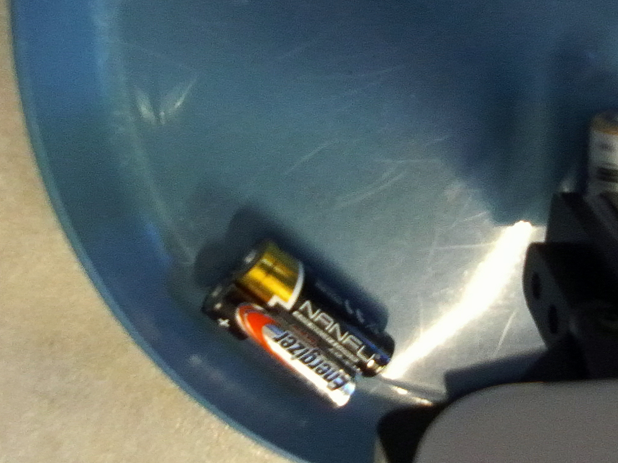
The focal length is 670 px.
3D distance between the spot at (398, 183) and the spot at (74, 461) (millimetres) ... 143
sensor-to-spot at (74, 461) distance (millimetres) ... 223
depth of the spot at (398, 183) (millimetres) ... 172
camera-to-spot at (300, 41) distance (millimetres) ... 154
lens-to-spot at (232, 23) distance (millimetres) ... 151
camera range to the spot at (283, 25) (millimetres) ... 152
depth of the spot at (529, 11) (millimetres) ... 151
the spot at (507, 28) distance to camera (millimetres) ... 153
